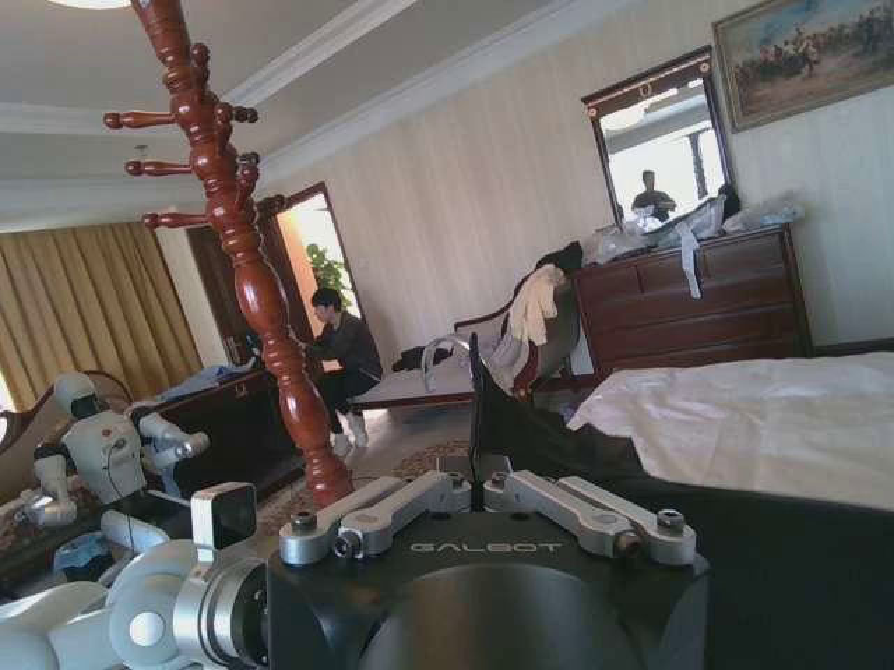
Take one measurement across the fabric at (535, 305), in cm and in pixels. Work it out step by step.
Physical span ≈ 48.5 cm
Opposite edges: (521, 341), (551, 266)
Apparent span = √((551 - 521)² + (341 - 266)²) = 81 px
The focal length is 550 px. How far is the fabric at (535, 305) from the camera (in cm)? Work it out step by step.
Depth = focal length × physical span / apparent span = 550 × 48.5 / 81 = 329.3 cm
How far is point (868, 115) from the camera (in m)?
2.801
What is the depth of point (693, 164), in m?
3.237
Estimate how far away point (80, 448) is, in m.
2.365
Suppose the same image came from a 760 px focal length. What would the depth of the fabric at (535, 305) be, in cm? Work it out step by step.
Depth = focal length × physical span / apparent span = 760 × 48.5 / 81 = 455.1 cm
